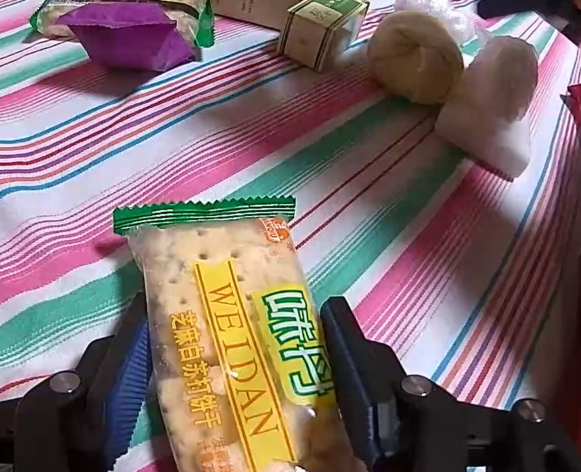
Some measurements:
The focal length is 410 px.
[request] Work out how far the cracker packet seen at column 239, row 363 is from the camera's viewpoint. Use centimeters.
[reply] 9.9 cm, roughly.
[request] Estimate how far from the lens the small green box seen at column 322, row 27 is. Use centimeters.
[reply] Its depth is about 20.2 cm.
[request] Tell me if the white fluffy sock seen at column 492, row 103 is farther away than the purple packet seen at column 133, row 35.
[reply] yep
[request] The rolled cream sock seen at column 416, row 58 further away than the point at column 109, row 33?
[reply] yep
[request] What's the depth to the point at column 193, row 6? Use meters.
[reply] Somewhere near 0.206 m.
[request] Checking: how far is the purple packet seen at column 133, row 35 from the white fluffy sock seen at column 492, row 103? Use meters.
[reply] Just about 0.180 m.
